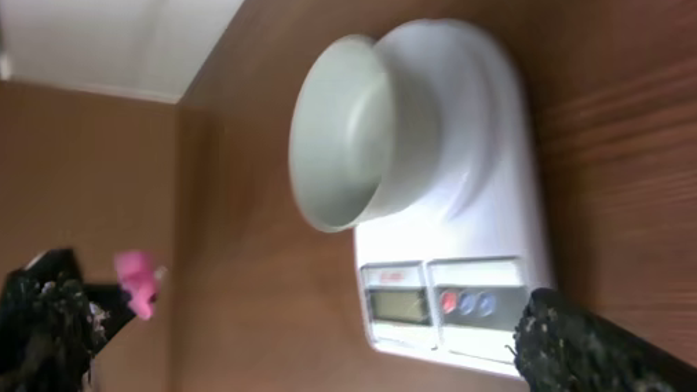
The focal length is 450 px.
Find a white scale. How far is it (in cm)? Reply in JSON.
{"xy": [451, 255], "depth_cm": 26.9}
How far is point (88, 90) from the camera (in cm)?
100.4
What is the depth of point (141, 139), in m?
1.018
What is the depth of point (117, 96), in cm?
102.2
